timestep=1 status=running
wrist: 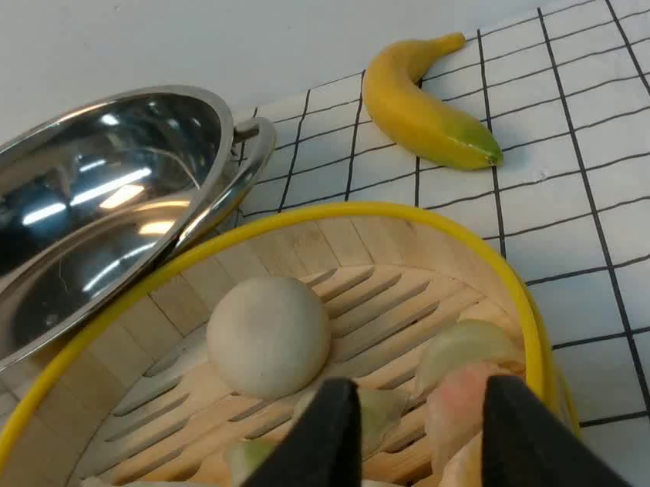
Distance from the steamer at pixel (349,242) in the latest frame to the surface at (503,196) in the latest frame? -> 100 millimetres
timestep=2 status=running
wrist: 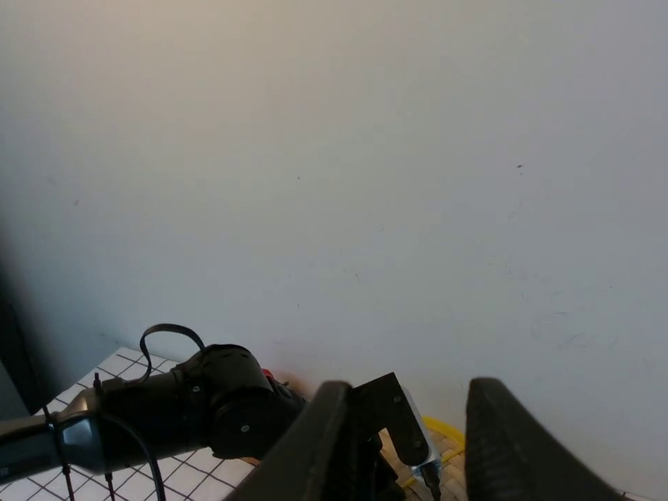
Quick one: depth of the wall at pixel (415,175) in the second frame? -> 665 millimetres
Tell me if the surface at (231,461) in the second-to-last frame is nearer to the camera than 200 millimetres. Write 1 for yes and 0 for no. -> 0
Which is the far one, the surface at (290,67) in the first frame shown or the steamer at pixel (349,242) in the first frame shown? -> The surface at (290,67) in the first frame shown
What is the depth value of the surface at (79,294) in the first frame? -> 471 millimetres
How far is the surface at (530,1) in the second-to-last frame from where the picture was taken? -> 528 millimetres
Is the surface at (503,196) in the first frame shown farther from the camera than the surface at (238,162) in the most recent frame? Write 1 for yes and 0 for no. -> 0
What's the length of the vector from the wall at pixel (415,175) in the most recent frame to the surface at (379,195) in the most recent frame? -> 55 millimetres
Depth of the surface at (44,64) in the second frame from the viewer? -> 901 millimetres
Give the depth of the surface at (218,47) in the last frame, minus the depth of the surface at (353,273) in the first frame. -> 384 millimetres
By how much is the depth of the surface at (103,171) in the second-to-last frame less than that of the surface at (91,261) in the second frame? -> 546 millimetres
